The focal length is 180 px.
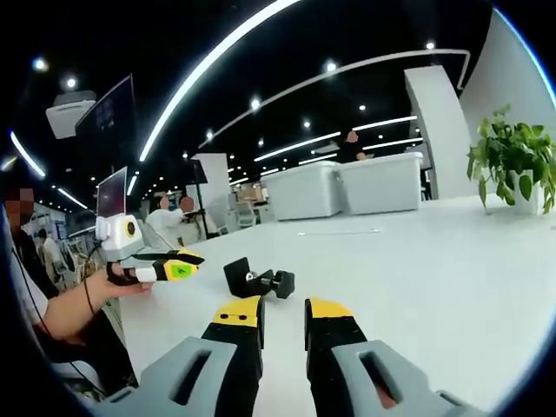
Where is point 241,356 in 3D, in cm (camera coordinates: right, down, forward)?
(-1.7, 5.7, 5.3)

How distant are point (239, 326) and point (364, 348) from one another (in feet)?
0.183

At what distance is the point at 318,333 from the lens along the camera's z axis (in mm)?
66

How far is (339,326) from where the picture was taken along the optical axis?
2.71 inches

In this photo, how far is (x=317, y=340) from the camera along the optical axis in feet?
0.201

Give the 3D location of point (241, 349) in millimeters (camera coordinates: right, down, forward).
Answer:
(-18, 56, 56)

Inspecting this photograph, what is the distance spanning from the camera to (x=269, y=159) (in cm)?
428.9

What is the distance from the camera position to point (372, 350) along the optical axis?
48 mm

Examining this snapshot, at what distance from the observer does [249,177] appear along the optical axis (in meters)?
4.373

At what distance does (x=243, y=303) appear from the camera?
0.092 metres

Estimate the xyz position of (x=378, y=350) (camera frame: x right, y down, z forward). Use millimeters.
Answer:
(35, 53, 48)

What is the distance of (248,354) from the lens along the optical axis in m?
0.055

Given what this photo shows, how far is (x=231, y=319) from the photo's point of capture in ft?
0.249
